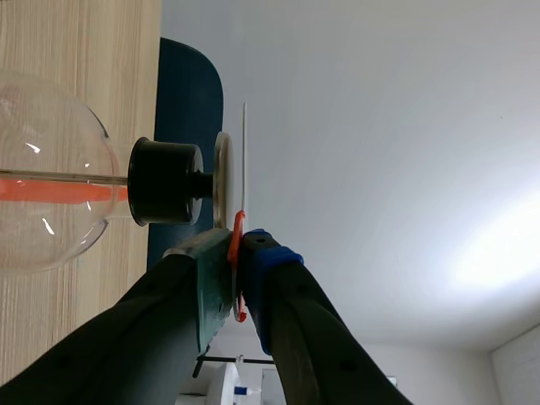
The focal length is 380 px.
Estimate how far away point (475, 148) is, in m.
1.13
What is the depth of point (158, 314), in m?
0.08
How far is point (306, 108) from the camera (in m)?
1.06
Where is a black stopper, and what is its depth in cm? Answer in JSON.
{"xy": [168, 183], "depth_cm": 15.2}
